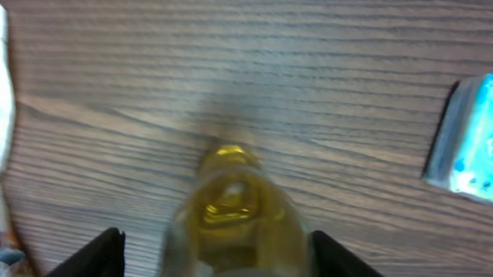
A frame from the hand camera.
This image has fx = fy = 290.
Operator: Measure the gap from the fingertips to the teal packet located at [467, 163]. I need it in cm.
Robot: 17.0
